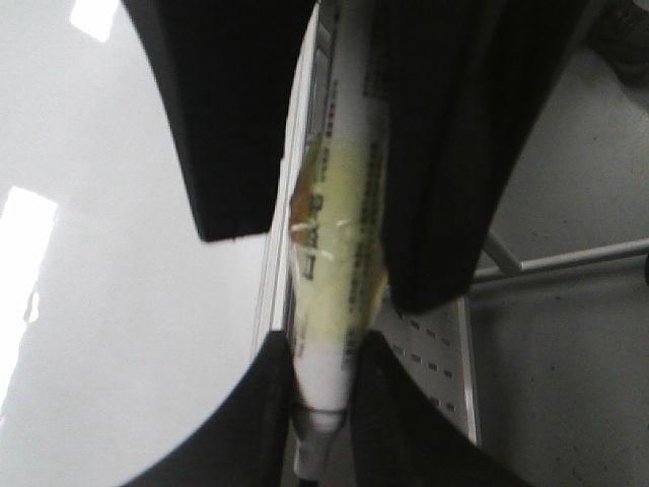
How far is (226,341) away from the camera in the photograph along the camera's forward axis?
0.308m

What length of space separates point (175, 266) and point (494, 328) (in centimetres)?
92.9

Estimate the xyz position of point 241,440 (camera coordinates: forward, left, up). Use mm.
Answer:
(70, 12, -30)

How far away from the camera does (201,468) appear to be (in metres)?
0.063

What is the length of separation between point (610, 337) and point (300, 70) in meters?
0.860

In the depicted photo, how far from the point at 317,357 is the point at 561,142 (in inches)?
49.33

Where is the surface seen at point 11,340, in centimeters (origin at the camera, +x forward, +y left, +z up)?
(29.2, 18.1, -6.8)

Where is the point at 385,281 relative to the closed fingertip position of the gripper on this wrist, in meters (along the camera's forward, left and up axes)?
(0.000, -0.015, 0.019)

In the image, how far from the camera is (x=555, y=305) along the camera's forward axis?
3.432ft

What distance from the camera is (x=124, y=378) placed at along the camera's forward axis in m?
0.291

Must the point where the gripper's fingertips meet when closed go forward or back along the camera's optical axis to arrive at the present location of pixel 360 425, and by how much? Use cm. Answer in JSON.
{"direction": "back", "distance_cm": 2.0}

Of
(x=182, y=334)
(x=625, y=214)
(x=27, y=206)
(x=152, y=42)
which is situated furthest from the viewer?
(x=625, y=214)

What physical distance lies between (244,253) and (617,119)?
1117 mm

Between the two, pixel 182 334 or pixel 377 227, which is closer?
pixel 377 227

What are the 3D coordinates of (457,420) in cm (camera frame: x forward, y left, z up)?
(62.5, -16.5, -24.4)

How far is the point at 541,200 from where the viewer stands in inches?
45.88

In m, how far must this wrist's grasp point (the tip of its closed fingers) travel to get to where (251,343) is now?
0.203

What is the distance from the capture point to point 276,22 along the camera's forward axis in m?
0.119

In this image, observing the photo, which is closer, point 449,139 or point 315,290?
point 449,139

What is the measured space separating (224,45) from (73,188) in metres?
0.269

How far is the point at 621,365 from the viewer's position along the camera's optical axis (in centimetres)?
93.4

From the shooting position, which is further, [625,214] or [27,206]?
[625,214]

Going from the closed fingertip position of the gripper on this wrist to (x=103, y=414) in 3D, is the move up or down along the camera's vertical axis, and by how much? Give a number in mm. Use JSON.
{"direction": "down", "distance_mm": 74}

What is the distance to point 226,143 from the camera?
0.401ft

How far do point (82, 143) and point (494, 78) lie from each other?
341 millimetres

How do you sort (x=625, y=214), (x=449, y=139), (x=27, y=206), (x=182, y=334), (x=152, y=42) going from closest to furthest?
(x=449, y=139) < (x=152, y=42) < (x=182, y=334) < (x=27, y=206) < (x=625, y=214)

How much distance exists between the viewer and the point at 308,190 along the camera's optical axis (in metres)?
0.111
